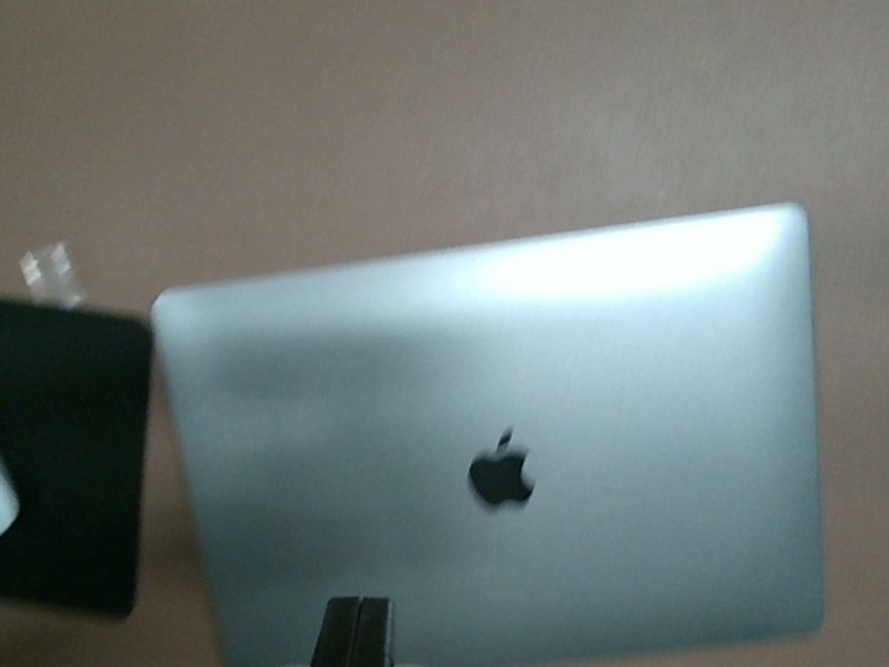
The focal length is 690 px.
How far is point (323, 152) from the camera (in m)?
0.315
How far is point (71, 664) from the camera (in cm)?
36.5
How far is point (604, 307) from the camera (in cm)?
31.6
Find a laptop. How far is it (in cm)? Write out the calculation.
Pixel: (542, 442)
Opposite edges: (188, 498), (813, 416)
Size in pixels = √((813 − 188)² + (498 − 416)²) = 630 px
Actual size ≈ 30.4 cm
Depth = focal length × actual size ÷ size in pixels = 690 × 30.4 ÷ 630 = 33.3 cm
